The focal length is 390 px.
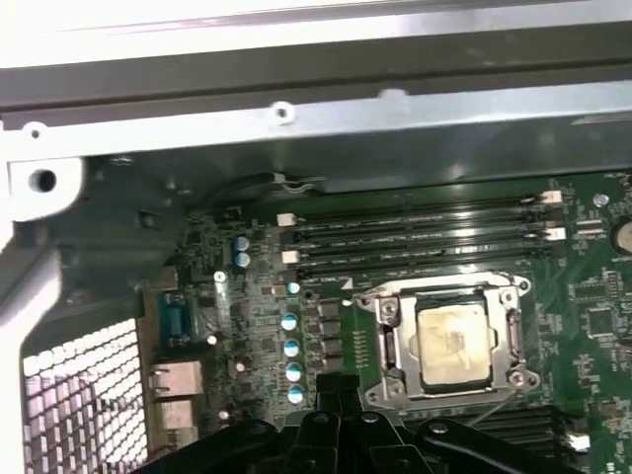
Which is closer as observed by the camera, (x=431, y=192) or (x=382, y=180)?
(x=382, y=180)

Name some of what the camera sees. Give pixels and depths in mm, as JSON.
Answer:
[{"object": "grey metal cpu cover", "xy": [387, 341], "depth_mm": 222}, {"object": "vent grille", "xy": [80, 396], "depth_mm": 139}]

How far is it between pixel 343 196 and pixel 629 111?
150 mm

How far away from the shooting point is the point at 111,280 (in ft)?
0.444

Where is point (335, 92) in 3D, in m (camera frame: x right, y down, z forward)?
(0.004, -0.030, 0.079)

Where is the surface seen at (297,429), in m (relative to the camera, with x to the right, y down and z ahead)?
(-0.004, 0.053, 0.111)

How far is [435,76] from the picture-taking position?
80 millimetres

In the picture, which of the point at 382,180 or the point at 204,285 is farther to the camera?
the point at 204,285

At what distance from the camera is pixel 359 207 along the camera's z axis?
227mm

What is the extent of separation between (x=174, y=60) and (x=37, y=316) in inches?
2.75

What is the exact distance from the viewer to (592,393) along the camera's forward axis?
229mm

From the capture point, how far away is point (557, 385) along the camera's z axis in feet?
0.749

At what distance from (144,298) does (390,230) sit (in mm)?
138

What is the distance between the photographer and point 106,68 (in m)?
0.078

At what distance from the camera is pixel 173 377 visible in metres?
0.196

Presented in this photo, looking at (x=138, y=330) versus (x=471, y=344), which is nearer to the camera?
(x=138, y=330)

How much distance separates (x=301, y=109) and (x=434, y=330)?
17.5cm

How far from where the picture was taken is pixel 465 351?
0.720 feet
